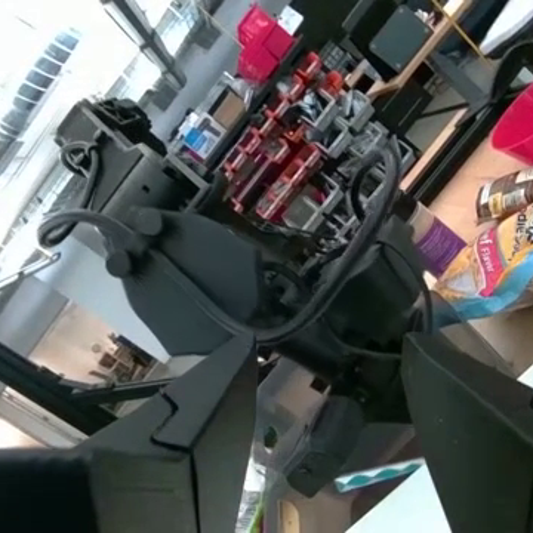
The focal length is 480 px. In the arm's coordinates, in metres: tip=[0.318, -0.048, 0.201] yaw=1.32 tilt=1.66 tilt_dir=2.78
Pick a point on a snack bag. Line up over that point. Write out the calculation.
Snack bag: pixel (527, 256)
Where the gripper would land: right of the image
Error right in the image ≈ 0.079 m (measured in the arm's xy plane; from this camera angle, the point appears left of the landing spot)
Error up in the image ≈ 0.193 m
Image right, in the arm's axes = (cos(yaw), sin(yaw)) = (cos(1.32), sin(1.32)) = (0.248, 0.969)
Image up, in the arm's axes = (-sin(yaw), cos(yaw)) = (-0.969, 0.248)
Move = error right × image right + error up × image up = 0.079 × (0.248, 0.969) + 0.193 × (-0.969, 0.248) = (-0.167, 0.124) m
Target = tip + move = (0.318, -0.048) + (-0.167, 0.124) = (0.151, 0.076) m
Length of the move = √((-0.167)² + 0.124²) = 0.208 m
Lined up already (within 0.02 m)? 0.208 ≥ 0.02, so no
